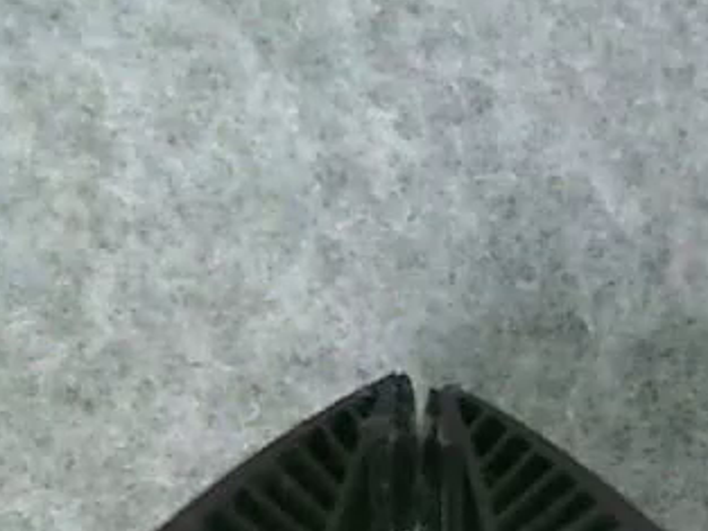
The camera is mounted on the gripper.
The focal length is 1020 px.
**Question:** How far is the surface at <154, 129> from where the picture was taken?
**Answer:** About 0.145m.

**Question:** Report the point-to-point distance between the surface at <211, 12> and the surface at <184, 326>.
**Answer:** About 0.043m.

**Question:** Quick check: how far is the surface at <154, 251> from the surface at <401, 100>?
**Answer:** About 0.040m.

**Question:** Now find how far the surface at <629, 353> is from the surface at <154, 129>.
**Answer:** About 0.072m.

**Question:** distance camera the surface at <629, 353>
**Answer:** About 0.134m.

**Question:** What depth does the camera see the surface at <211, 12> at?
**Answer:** About 0.144m.

